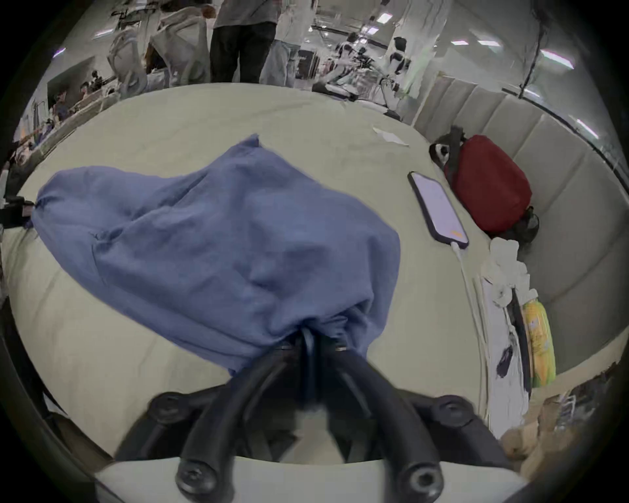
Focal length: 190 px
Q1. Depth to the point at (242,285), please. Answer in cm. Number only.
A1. 11.0

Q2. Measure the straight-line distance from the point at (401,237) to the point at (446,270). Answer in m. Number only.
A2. 0.070

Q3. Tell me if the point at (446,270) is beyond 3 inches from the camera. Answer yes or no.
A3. yes

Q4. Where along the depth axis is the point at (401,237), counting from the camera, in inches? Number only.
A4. 7.7

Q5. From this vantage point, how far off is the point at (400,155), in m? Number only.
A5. 0.360

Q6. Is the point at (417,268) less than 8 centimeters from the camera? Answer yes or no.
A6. no

